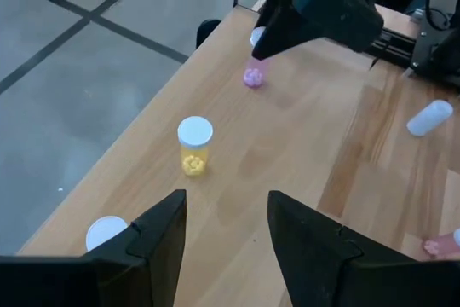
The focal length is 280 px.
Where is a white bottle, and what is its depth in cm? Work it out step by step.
Pixel: (433, 115)
Edge pixels: (423, 109), (436, 126)
Apparent size = √((436 - 423)² + (126 - 109)²) = 21 px
True size ≈ 3.5 cm
Distance = focal length × true size / apparent size = 280 × 3.5 / 21 = 46.7 cm
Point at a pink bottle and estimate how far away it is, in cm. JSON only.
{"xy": [459, 241], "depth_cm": 32.9}
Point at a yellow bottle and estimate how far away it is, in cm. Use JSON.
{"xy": [194, 131], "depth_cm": 20.6}
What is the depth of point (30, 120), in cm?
140.1
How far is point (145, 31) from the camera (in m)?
1.757
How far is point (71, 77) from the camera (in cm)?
154.8
